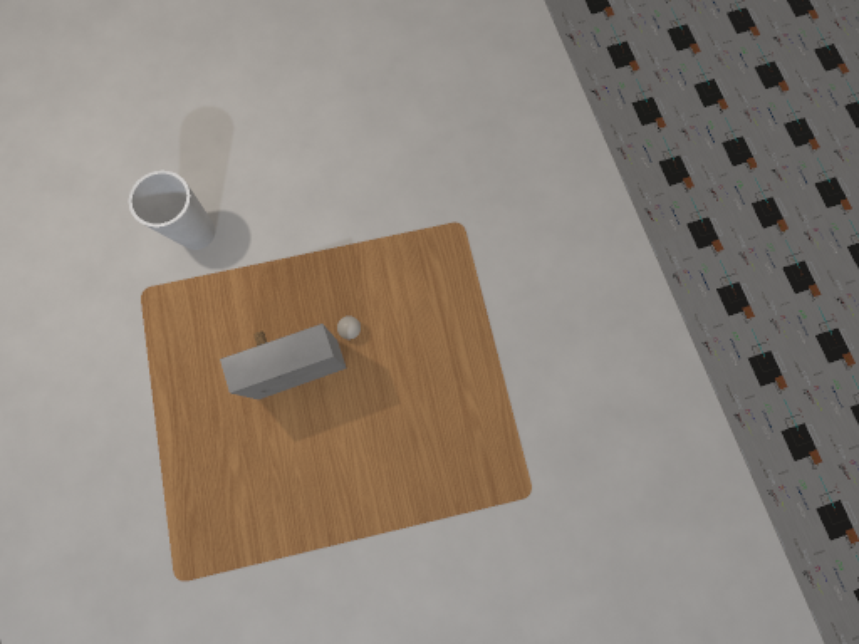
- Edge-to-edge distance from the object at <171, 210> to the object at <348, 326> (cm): 20
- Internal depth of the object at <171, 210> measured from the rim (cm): 10
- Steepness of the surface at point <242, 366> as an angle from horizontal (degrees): 0
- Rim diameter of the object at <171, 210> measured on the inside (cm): 6
